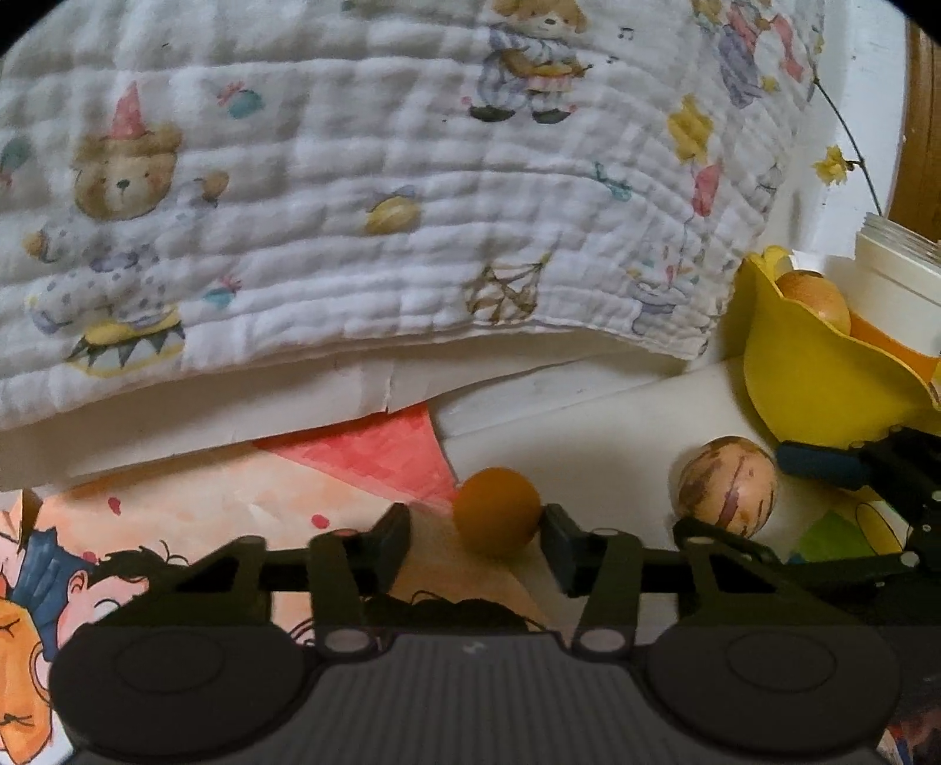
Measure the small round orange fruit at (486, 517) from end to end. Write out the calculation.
Physical span ≈ 3.2 cm
Endpoints: (457, 532), (537, 492)
Span in pixels = √((537 − 457)² + (532 − 492)²) = 89 px
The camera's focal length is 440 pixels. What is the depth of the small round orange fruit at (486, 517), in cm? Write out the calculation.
Depth = focal length × physical span / span in pixels = 440 × 3.2 / 89 = 15.8 cm
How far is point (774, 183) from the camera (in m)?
0.172
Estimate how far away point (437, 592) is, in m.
0.148
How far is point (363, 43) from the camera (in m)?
0.082
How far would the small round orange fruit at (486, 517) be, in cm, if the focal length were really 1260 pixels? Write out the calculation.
Depth = focal length × physical span / span in pixels = 1260 × 3.2 / 89 = 45.3 cm
